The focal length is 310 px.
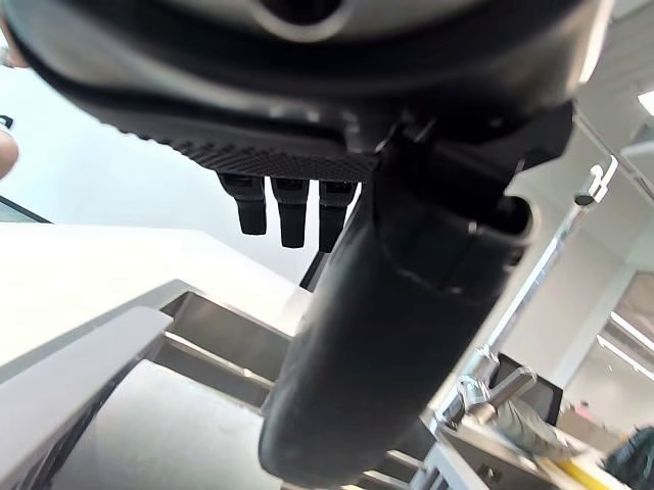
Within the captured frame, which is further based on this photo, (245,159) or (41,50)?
(245,159)

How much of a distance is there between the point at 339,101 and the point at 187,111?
0.024 m

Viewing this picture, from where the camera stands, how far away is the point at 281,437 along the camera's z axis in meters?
0.087

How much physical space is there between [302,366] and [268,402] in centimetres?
4.9

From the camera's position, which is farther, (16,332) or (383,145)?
(16,332)

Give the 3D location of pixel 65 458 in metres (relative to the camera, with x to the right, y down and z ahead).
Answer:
(-0.133, 0.098, 0.149)

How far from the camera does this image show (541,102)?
47 millimetres

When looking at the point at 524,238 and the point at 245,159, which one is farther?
the point at 245,159

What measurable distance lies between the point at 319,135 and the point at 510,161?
32 mm

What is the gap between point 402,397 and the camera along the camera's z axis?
6.5 centimetres

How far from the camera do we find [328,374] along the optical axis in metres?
0.068

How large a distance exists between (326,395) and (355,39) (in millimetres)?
67

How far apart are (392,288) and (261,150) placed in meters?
0.038

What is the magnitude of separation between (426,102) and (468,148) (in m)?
0.011

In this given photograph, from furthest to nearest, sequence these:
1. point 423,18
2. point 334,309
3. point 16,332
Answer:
point 16,332
point 334,309
point 423,18

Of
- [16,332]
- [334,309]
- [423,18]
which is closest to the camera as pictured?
[423,18]

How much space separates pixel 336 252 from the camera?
0.223ft

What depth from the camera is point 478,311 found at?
55mm

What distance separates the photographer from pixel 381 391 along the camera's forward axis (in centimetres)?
6.5

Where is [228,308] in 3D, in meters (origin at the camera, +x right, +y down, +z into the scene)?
(-0.143, 0.066, 0.397)

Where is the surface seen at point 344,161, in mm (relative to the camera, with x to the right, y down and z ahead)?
(1, -20, 65)

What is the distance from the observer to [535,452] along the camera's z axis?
620 millimetres

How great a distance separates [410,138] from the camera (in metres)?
0.053
